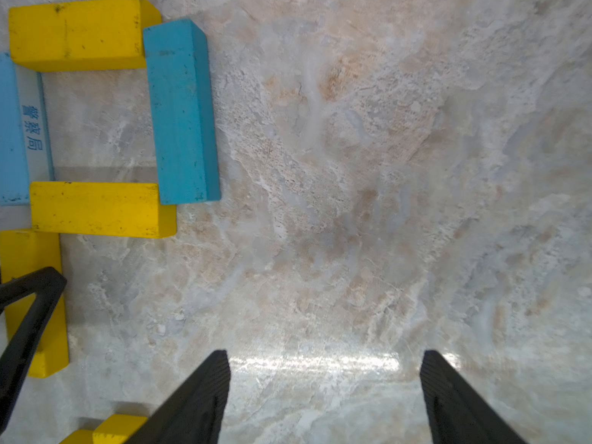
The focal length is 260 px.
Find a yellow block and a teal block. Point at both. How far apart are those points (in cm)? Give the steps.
Yellow block: at (96, 209), depth: about 15.2 cm
Teal block: at (174, 42), depth: about 13.6 cm
Offset in the image plane: about 10.0 cm
Depth offset = 15.2 - 13.6 = 1.6 cm
Straight-line distance = sqrt(offset in the image plane^2 + depth offset^2) = sqrt(10.0^2 + 1.6^2) = 10.1 cm
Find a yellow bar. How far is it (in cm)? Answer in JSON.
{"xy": [27, 248], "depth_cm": 16.2}
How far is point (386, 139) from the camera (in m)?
0.136
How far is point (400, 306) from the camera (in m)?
0.141
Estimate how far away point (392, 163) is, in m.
0.137
